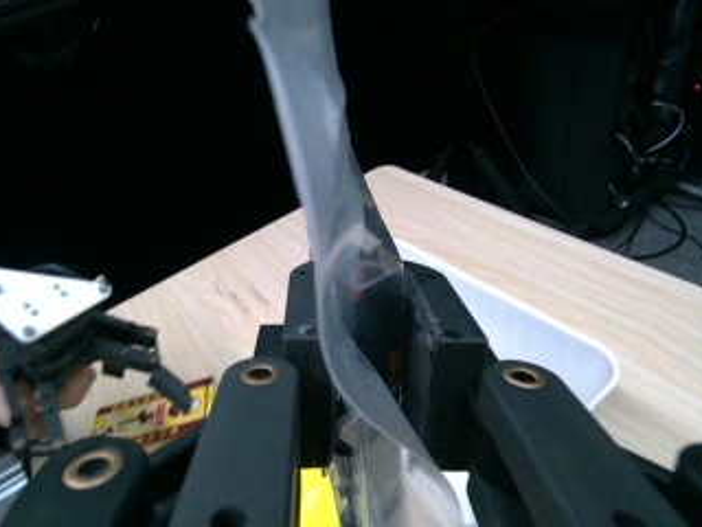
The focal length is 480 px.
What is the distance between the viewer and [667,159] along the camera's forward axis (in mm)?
1588

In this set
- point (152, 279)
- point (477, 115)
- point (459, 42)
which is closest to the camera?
point (152, 279)

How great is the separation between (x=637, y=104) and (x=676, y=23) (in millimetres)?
254

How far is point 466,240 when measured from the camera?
1.935 feet

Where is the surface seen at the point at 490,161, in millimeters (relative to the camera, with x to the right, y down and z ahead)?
(476, -352, 1685)

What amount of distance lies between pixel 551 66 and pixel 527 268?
1.075 meters

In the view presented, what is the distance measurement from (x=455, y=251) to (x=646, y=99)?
1.324 meters

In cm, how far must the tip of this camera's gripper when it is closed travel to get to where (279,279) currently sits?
49.6

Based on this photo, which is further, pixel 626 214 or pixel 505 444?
pixel 626 214

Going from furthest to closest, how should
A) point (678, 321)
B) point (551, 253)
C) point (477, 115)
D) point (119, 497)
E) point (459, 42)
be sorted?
point (477, 115) → point (459, 42) → point (551, 253) → point (678, 321) → point (119, 497)

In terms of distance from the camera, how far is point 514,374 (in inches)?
2.89

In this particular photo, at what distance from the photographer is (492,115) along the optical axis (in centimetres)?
159.9

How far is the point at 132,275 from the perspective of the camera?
3.892 feet

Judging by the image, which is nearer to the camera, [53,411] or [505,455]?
[505,455]

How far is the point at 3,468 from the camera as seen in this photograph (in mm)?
1186

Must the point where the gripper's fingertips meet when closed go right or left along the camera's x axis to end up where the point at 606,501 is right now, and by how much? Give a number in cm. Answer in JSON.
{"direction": "right", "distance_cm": 2.6}

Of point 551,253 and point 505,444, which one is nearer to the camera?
point 505,444

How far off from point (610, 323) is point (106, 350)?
1.420 feet

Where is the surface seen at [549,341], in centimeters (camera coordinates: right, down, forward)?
(14.2, 5.6, 35.3)

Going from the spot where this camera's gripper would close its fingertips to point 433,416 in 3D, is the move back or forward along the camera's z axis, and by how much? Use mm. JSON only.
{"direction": "back", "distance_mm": 34}

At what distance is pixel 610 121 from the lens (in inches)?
52.91

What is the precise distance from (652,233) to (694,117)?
0.399 m

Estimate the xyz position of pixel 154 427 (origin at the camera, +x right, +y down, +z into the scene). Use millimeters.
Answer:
(-180, 150, 423)

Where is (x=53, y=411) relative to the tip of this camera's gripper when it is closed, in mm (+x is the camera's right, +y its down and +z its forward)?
(-202, 94, 195)

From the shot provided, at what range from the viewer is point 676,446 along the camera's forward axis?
0.354 metres

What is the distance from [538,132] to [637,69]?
0.956 ft

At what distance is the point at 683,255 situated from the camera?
1.470 metres
